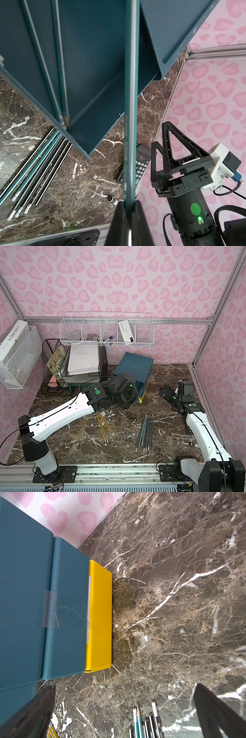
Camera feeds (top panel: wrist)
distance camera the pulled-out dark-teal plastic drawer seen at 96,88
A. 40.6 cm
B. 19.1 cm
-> B
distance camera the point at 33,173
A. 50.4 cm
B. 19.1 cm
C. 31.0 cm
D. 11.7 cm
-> C
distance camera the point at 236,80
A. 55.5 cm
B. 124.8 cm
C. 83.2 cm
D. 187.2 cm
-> A
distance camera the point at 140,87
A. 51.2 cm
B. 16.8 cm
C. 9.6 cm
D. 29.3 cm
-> B
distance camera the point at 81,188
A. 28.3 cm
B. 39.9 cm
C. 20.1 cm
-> B
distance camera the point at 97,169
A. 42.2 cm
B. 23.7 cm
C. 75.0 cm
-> A
